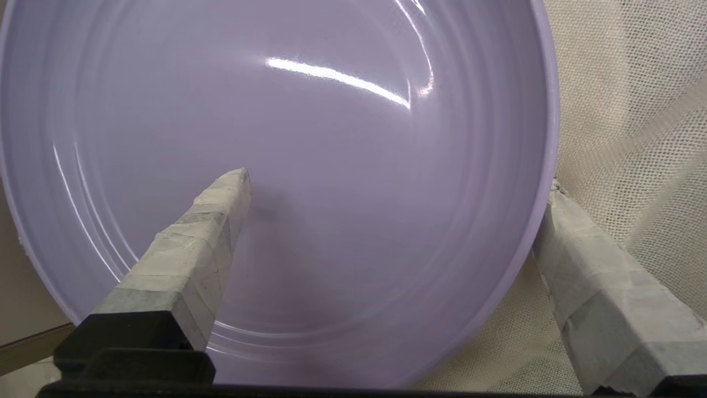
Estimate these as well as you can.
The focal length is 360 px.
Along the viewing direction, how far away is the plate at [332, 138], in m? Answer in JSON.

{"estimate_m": 0.132}

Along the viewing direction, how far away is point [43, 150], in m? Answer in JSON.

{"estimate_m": 0.144}

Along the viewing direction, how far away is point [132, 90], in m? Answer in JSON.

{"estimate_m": 0.149}

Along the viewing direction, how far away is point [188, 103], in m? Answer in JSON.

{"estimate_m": 0.146}

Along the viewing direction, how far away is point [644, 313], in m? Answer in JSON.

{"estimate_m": 0.069}

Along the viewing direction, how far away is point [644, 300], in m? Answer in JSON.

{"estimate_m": 0.071}

